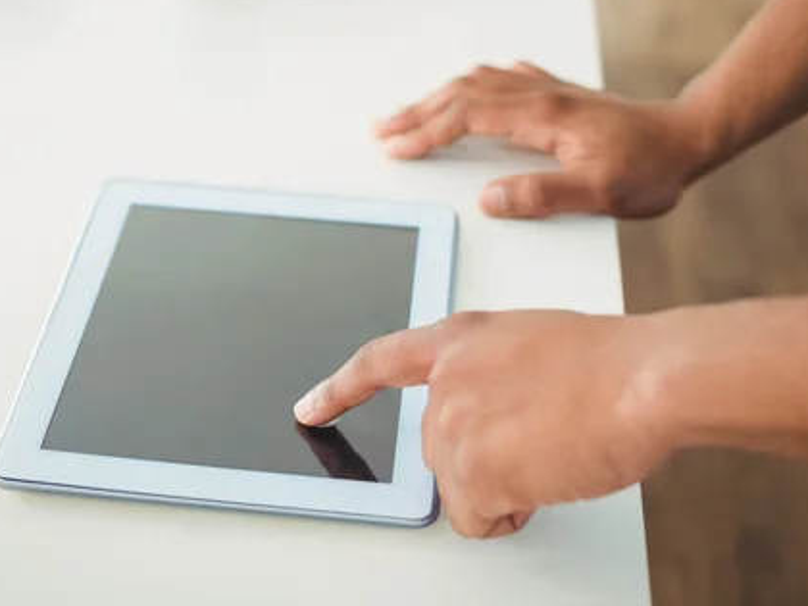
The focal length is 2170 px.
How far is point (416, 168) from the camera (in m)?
1.119
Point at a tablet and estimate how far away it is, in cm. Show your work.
Location: (231, 354)
Endpoints: (16, 401), (447, 308)
Apparent size = √((447 − 16)² + (401 − 308)²) = 441 px
Actual size ≈ 19.9 cm
Depth = focal length × actual size ÷ apparent size = 2170 × 19.9 ÷ 441 = 97.9 cm
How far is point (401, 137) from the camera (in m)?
1.125
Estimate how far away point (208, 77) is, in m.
1.176
